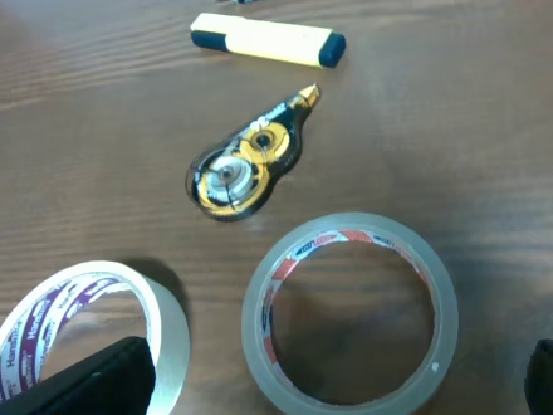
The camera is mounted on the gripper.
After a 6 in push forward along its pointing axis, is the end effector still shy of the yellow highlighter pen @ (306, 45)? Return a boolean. True
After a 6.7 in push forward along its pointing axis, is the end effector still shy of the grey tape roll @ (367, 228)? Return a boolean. False
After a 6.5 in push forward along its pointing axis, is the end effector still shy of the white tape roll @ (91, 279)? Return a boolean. False
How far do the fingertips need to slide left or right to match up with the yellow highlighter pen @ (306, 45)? 19 mm left.
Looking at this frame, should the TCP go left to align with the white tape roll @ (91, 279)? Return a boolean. True
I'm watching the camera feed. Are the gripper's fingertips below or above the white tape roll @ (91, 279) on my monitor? Below.
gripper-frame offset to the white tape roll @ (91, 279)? 123 mm left; 46 mm down; 99 mm forward.
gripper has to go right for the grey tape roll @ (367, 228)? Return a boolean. True
